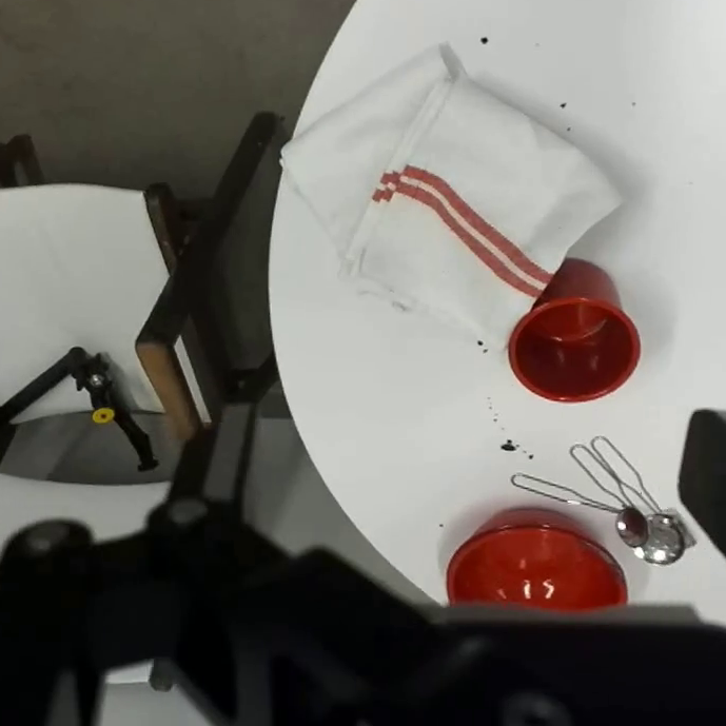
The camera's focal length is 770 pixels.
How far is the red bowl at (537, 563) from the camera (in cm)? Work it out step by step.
Real size ≈ 15.1 cm
Edges: (454, 553), (618, 564)
Size in the image = √((618 − 454)² + (564 − 553)²) = 164 px
Distance = focal length × real size ÷ size in the image = 770 × 15.1 ÷ 164 = 70.9 cm
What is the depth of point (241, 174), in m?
1.189
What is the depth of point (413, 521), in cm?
81.1
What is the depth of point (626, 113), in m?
0.552
